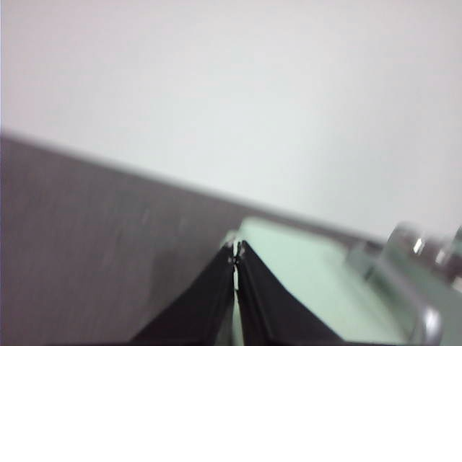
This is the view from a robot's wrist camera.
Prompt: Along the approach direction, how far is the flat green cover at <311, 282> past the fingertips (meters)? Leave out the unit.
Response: 0.180

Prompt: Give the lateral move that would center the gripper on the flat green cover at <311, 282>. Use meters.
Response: 0.078 to the right

